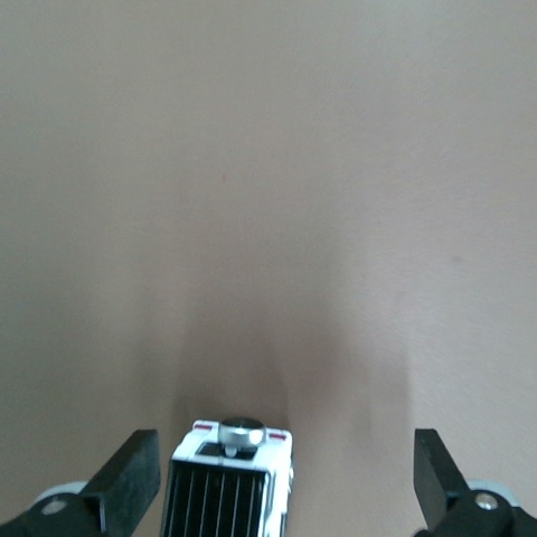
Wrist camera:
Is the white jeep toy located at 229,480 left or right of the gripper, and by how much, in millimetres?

left: 23

